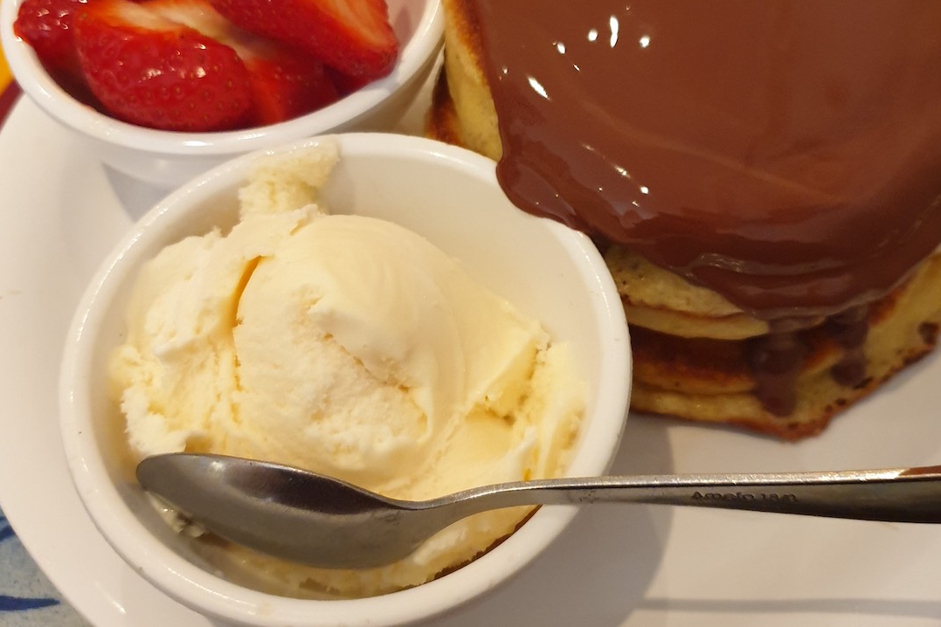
How far back from the lens is the scoop of vanilla ice cream at pixel [341, 367]?
Answer:
Around 8in
the scoop of vanilla ice cream at pixel [341, 367] how wide
Answer:
Around 3in
